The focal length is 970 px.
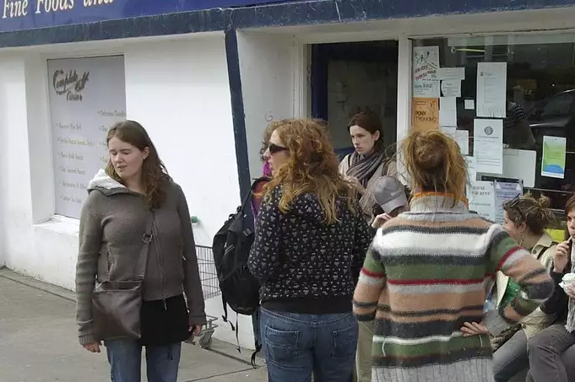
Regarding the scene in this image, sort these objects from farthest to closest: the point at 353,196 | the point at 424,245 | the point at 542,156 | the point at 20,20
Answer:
the point at 20,20, the point at 542,156, the point at 353,196, the point at 424,245

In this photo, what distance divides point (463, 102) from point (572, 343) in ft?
6.16

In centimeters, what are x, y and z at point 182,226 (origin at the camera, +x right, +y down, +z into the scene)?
(-49, 17, 468)

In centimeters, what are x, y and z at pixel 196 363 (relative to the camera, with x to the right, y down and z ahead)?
(-65, 123, 698)

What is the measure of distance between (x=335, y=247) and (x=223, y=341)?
378cm

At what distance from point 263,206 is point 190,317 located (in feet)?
3.07

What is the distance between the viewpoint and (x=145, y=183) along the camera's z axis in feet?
15.0

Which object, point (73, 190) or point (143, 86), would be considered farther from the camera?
point (73, 190)

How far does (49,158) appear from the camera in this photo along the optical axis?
417 inches

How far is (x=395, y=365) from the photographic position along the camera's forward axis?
3.43m

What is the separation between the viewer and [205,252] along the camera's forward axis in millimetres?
7529

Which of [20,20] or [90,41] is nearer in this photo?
[90,41]

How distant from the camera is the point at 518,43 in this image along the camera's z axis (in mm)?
5582

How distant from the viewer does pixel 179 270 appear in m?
4.66

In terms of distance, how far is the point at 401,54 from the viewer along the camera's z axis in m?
6.23

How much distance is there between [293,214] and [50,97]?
702cm

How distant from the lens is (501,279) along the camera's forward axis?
5.21 m

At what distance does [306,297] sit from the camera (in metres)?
4.02

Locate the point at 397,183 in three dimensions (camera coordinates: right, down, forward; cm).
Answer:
(60, -4, 524)

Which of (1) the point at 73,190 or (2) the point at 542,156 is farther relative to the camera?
(1) the point at 73,190

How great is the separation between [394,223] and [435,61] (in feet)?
9.30

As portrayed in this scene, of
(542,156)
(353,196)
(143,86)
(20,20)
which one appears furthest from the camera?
(20,20)

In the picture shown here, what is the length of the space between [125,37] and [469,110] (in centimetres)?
335
